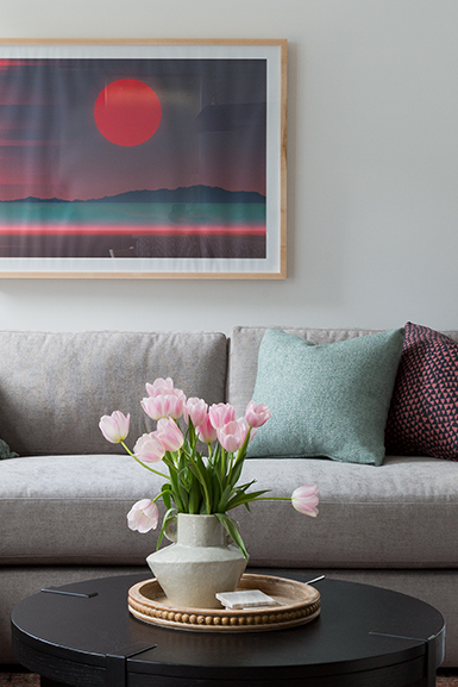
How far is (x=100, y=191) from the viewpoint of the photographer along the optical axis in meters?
4.57

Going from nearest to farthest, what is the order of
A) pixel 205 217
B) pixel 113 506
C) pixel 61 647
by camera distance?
pixel 61 647 → pixel 113 506 → pixel 205 217

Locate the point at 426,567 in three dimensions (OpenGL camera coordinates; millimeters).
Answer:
(517, -587, -3593)

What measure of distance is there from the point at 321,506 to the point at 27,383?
1.11 metres

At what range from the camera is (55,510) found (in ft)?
11.4

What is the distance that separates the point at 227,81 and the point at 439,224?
0.89 m

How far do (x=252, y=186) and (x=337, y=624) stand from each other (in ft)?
7.24

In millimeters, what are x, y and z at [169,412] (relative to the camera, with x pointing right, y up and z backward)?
(-116, -132, -2570)

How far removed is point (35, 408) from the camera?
4121 mm

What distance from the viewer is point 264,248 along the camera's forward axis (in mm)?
4605

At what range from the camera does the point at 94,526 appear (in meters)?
3.47

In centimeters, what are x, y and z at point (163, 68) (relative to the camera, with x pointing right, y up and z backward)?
(-23, 95, -454)

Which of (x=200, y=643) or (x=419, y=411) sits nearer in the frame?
(x=200, y=643)

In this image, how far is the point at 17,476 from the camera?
3596mm

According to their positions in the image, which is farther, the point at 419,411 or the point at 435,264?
the point at 435,264

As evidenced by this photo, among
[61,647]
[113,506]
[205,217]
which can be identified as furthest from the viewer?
[205,217]

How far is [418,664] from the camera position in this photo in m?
2.57

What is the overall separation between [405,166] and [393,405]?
102 centimetres

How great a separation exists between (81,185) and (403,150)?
1.13m

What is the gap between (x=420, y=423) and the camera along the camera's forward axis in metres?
3.95

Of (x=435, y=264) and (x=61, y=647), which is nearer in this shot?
(x=61, y=647)

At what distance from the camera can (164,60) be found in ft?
14.9

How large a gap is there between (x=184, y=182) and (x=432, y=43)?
3.24 feet
